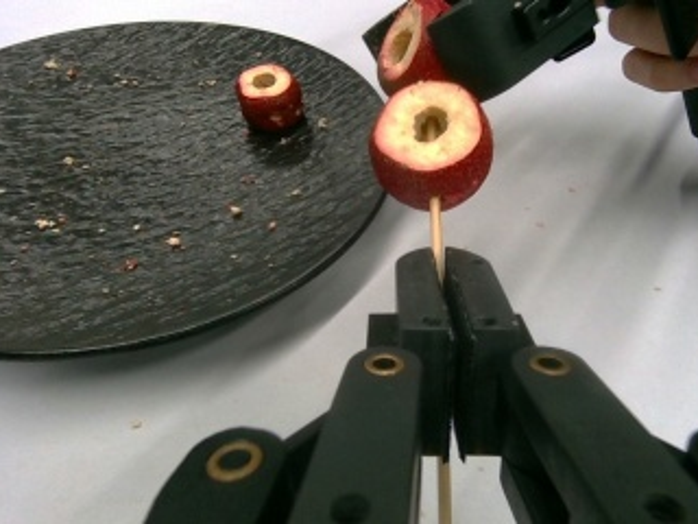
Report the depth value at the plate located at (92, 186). approx. 201 millimeters
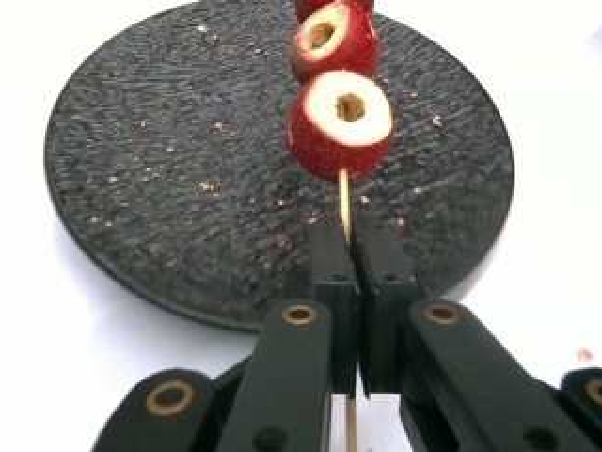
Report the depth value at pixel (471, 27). approx. 287 millimeters
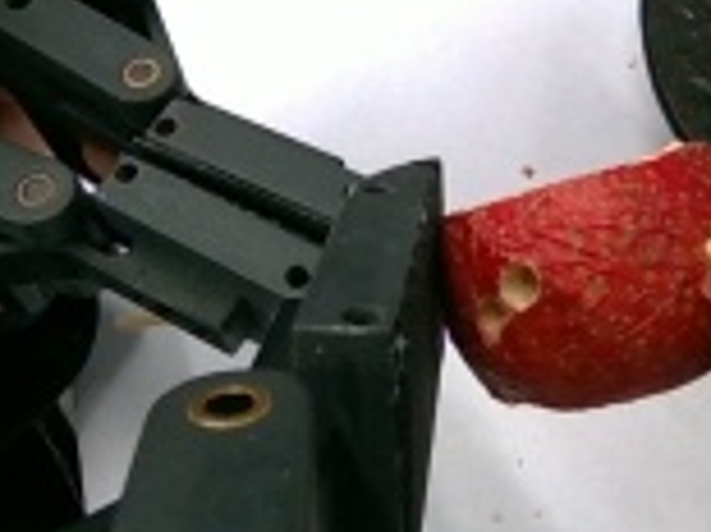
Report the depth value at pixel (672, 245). approx. 84 millimeters
